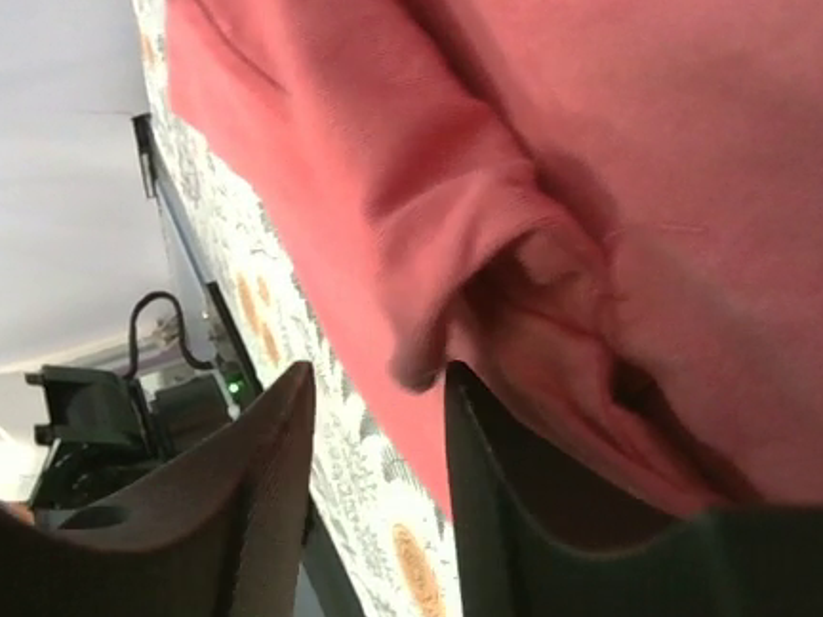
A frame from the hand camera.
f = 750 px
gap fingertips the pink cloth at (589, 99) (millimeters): 67
